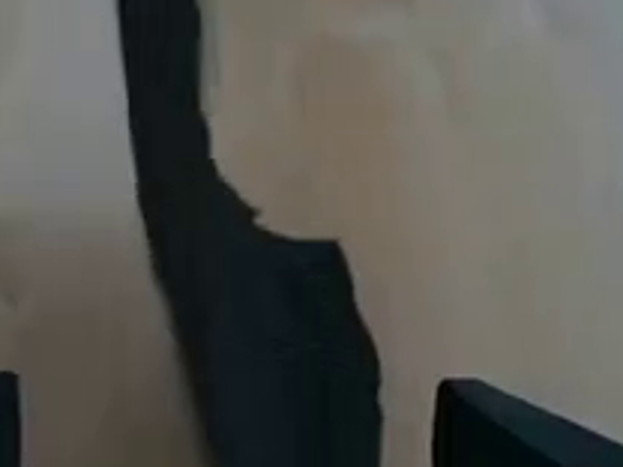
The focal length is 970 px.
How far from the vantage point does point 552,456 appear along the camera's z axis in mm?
88

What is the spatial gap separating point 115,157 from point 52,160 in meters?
0.02

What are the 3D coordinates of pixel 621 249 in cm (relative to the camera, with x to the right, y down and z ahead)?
(7.8, 0.4, 26.8)

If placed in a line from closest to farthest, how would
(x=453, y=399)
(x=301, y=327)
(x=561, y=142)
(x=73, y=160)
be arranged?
(x=453, y=399) → (x=301, y=327) → (x=73, y=160) → (x=561, y=142)

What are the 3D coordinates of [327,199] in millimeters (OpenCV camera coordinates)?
(3, -9, 262)

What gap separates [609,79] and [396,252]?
0.11 meters

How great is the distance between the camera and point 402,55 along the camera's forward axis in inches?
12.43

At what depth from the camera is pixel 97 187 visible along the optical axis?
248 millimetres

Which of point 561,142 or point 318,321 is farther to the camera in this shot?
point 561,142

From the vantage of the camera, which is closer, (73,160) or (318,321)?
(318,321)

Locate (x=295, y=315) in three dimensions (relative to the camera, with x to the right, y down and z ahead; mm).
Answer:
(-5, 19, 225)

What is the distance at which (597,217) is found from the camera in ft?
0.90

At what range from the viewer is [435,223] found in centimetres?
26.3

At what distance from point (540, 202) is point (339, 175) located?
2.13 inches

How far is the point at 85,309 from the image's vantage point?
0.22 metres

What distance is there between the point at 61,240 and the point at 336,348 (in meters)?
0.07

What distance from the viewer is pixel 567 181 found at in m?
0.28

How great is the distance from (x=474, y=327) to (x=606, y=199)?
68 millimetres

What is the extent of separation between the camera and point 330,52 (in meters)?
0.31

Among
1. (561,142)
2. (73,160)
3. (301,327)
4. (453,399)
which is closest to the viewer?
(453,399)

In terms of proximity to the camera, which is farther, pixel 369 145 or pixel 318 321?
pixel 369 145

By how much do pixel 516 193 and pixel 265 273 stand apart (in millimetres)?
82

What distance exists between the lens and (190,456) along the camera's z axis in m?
0.20
